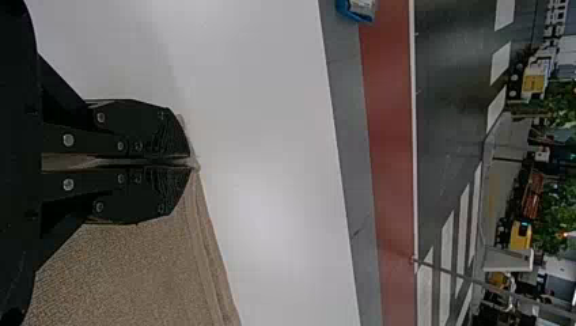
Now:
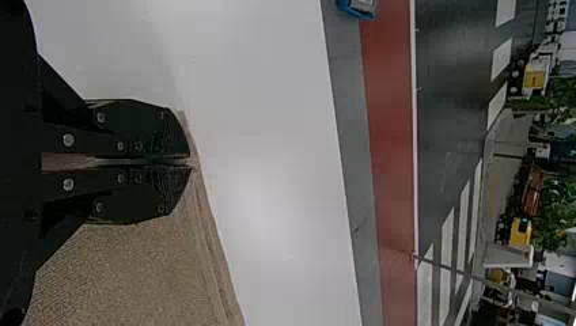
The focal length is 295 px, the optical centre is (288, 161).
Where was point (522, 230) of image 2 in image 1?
[522, 233]
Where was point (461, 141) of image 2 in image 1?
[460, 145]
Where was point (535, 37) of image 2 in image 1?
[534, 41]
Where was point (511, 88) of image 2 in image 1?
[510, 92]
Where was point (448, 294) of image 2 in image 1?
[449, 298]
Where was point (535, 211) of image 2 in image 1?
[535, 214]
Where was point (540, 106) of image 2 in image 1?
[539, 110]
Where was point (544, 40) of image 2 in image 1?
[542, 44]
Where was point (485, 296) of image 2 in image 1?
[486, 300]
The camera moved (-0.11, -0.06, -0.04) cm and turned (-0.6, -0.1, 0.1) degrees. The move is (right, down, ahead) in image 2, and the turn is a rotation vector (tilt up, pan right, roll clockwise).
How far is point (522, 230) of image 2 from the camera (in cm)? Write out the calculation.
In image 1: (522, 233)
Lens distortion: small
With the camera's turn undone = (522, 233) rotated by (0.6, 0.1, -0.1) degrees = (522, 229)
Parallax in y = 229 - 230 = -1 px, too small to triangulate
Depth by eye: about 691.4 cm
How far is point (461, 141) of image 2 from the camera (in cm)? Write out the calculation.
In image 1: (460, 145)
Lens distortion: small
With the camera's turn undone = (460, 145) rotated by (0.6, 0.1, -0.1) degrees = (461, 142)
Parallax in y = 142 - 141 = 1 px, too small to triangulate
Depth by eye: about 423.3 cm
